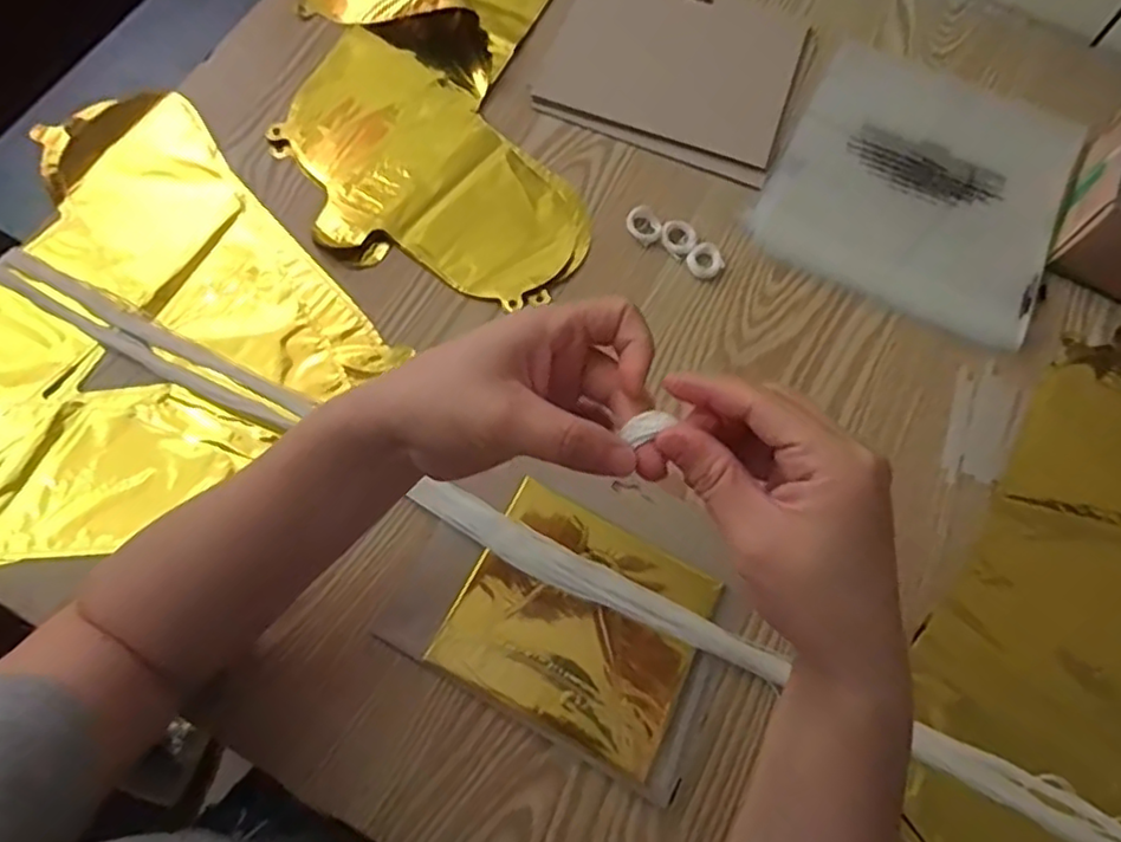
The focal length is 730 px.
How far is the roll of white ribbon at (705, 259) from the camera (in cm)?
52.7
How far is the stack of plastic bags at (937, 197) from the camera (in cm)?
56.5
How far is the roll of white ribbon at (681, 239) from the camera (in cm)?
53.3
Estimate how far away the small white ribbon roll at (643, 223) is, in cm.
53.3
